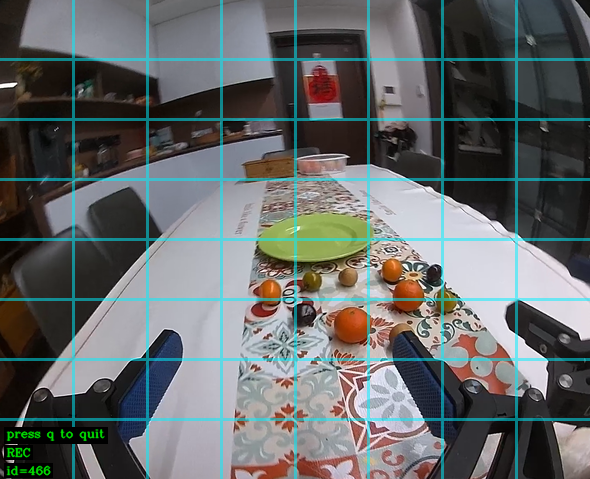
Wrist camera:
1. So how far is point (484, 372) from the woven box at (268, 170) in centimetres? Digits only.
121.0
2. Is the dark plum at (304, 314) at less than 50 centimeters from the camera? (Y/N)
Y
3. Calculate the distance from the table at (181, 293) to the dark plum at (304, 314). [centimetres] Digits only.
22.3
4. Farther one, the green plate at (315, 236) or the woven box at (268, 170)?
woven box
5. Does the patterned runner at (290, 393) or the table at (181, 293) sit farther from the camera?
table
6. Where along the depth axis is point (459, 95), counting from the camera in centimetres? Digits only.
213.6
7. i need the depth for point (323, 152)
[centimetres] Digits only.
262.1
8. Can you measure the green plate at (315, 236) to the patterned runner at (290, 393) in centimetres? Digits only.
34.9
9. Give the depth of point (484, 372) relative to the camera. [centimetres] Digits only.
18.1
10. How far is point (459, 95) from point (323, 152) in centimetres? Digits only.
180.0
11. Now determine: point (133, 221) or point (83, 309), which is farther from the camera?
point (133, 221)
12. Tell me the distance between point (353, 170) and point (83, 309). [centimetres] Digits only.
133.8
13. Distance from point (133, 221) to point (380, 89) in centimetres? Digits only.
246.5
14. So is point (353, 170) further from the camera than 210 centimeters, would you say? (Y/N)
N
